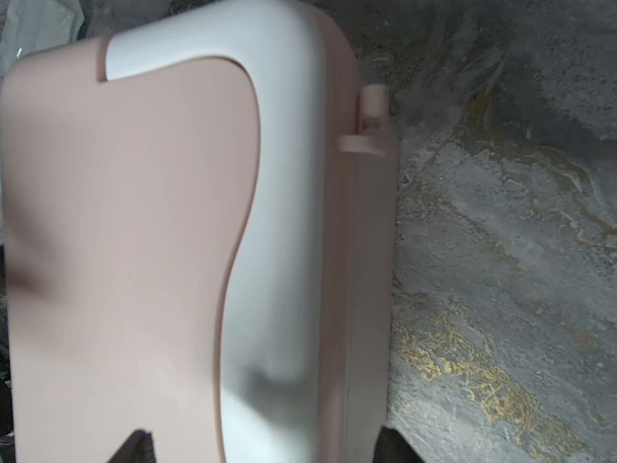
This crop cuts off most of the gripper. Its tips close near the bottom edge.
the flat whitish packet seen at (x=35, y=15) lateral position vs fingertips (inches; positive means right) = -9.3
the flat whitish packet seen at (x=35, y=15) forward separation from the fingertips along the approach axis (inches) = 14.2
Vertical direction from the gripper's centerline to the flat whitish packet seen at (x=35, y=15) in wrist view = up
